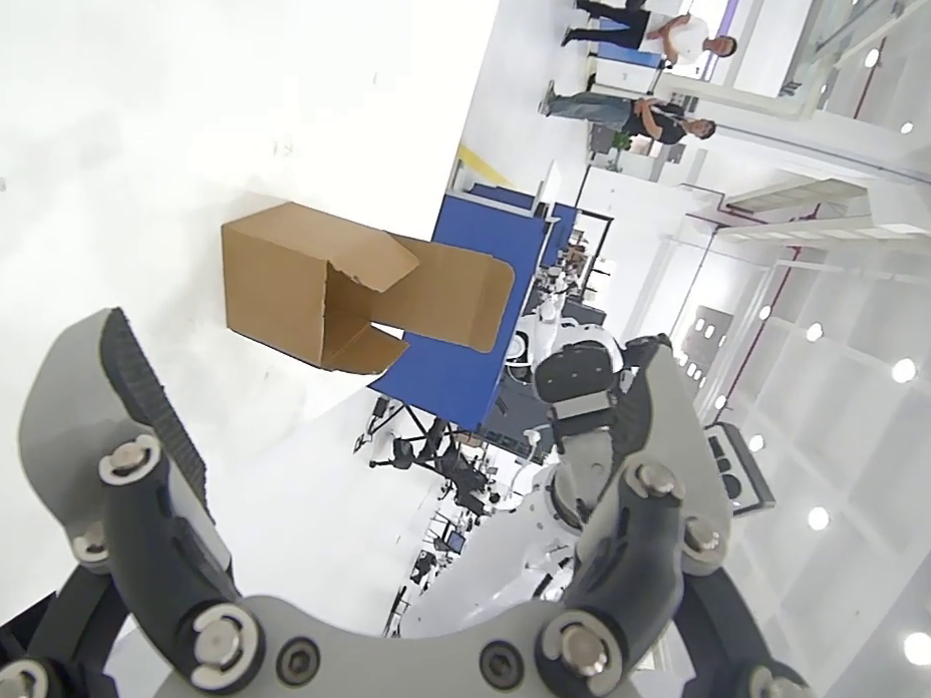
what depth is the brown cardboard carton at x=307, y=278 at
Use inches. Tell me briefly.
The depth of the brown cardboard carton at x=307, y=278 is 12 in.
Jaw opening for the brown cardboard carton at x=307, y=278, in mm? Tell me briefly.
The brown cardboard carton at x=307, y=278 is approximately 105 mm in width.
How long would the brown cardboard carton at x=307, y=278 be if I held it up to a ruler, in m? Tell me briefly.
In real life, the brown cardboard carton at x=307, y=278 is about 0.21 m long.
